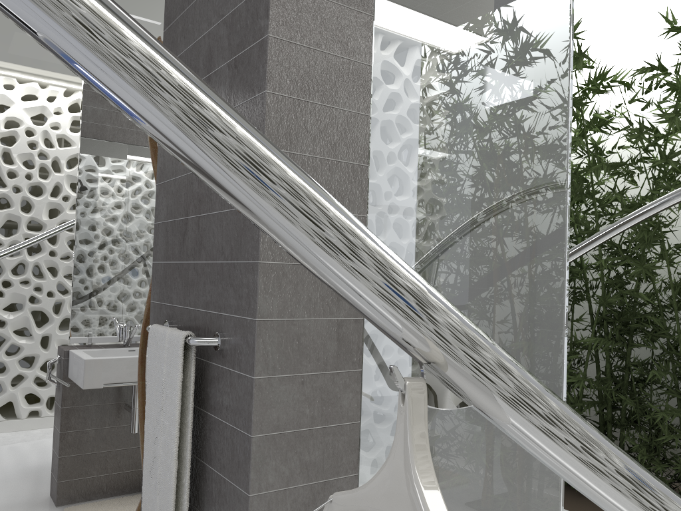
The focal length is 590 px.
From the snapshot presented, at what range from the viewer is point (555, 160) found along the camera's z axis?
2.01m

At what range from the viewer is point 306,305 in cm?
144

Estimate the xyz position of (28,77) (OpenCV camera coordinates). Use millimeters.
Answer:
(-2761, -1576, 5226)

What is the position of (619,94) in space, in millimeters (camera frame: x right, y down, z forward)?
(2376, -1368, 5023)

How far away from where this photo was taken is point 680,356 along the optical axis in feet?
13.1

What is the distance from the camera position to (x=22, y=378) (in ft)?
18.1

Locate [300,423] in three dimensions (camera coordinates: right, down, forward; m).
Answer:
(-0.10, 0.41, 1.42)

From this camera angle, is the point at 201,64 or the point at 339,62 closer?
the point at 339,62

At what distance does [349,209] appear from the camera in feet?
4.96

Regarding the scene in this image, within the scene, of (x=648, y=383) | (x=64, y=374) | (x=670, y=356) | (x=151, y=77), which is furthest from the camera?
(x=648, y=383)

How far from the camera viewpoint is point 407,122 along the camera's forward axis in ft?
5.35

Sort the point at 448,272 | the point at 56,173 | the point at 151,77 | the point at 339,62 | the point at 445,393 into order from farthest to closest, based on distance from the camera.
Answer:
the point at 56,173 > the point at 448,272 > the point at 339,62 > the point at 445,393 > the point at 151,77

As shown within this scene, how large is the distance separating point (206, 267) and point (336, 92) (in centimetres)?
58

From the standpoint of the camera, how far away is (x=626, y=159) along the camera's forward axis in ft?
16.2

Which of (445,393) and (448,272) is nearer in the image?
(445,393)

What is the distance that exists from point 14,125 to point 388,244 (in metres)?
5.33

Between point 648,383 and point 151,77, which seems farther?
point 648,383

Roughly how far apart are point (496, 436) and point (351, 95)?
1117mm

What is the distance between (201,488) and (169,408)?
9.1 inches

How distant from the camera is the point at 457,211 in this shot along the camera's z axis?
1.74 metres

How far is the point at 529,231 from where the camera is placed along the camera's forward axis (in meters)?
1.93

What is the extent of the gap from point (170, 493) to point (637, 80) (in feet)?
16.1

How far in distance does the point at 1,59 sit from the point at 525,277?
15.5 ft
